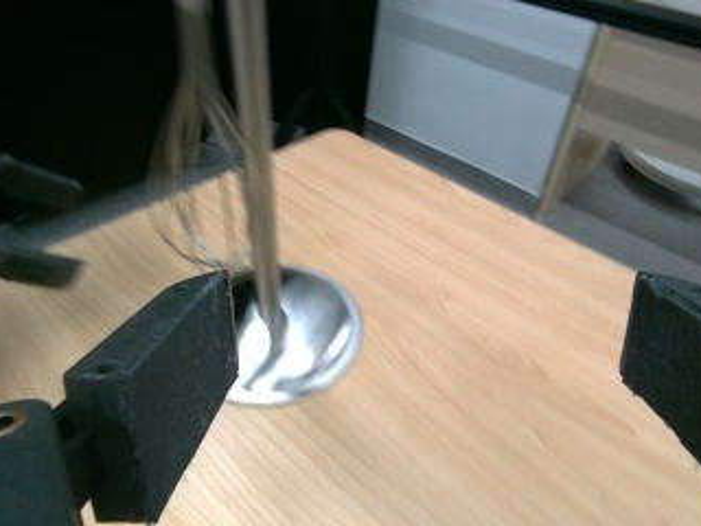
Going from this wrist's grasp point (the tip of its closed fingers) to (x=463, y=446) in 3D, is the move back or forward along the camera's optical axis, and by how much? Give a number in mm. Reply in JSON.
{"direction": "forward", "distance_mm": 211}

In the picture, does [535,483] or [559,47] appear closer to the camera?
[535,483]

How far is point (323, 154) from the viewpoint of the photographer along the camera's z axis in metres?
0.613

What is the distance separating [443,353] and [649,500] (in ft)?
0.555

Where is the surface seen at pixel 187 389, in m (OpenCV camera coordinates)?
(-0.027, 0.021, 0.081)

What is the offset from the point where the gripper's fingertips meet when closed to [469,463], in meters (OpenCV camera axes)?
(0.063, 0.128, 0.202)

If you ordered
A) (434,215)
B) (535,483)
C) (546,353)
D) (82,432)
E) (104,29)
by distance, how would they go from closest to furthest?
(82,432) → (535,483) → (546,353) → (434,215) → (104,29)

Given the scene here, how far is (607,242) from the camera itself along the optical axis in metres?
1.442

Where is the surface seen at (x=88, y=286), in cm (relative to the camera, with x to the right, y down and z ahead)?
(-22.4, 2.0, 42.8)

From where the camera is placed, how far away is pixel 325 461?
0.314 metres

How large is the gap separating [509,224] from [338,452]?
318mm

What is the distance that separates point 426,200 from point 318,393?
0.915 feet

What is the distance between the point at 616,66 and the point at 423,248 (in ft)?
3.529

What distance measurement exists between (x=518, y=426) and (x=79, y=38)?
135.3cm

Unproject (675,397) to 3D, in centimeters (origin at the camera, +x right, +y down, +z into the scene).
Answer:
(5.5, 2.3, 7.6)

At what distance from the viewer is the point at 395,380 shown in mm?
362

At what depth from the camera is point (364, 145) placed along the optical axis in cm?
63.7

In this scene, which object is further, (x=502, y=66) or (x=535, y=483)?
(x=502, y=66)

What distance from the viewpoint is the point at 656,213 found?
1567 mm

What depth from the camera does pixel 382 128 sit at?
183.5 cm

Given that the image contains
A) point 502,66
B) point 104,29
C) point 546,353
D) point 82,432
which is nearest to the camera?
point 82,432

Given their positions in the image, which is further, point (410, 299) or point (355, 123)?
point (355, 123)

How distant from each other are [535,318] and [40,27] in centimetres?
127.9

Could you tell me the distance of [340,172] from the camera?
23.01 inches

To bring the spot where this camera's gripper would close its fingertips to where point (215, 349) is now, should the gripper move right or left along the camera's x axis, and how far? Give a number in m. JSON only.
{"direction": "left", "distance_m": 0.043}

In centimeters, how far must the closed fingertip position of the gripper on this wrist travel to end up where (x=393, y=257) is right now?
35.9

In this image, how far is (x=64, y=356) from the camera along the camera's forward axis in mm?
372
